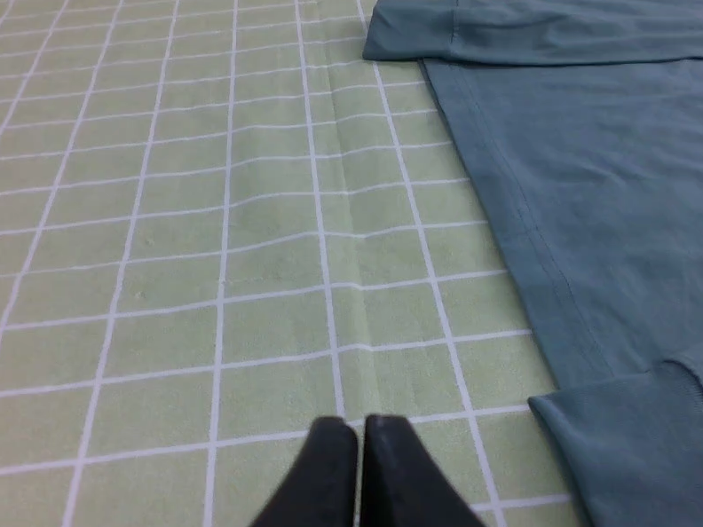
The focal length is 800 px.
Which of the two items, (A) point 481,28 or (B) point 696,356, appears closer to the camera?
(B) point 696,356

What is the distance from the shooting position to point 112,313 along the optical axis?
0.36 m

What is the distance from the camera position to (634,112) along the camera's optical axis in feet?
1.50

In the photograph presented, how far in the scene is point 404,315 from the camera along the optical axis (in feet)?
1.13

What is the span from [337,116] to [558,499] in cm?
28.6

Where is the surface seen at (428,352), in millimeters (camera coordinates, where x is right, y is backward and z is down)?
(31, -324, 36)

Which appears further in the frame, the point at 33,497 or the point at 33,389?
the point at 33,389

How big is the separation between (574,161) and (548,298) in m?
0.11

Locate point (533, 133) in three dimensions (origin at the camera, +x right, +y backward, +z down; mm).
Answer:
(101, -450, -73)

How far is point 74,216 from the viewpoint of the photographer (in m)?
0.42

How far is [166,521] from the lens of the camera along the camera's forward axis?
27.1cm

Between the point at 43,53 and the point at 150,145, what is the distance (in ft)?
0.58

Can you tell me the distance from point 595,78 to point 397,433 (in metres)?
0.43

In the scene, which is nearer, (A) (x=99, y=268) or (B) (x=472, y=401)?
(B) (x=472, y=401)

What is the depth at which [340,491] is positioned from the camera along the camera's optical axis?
9.1 centimetres

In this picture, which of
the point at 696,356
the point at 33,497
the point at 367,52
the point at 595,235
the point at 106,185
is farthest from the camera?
the point at 367,52

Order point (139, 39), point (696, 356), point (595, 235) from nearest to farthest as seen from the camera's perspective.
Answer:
point (696, 356), point (595, 235), point (139, 39)

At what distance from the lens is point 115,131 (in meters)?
0.49

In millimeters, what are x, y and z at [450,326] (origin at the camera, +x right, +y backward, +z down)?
(41, -335, 27)

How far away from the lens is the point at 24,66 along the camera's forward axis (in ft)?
1.88

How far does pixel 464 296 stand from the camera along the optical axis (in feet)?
1.15

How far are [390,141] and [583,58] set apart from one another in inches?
5.79

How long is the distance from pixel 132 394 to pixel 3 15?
18.21 inches
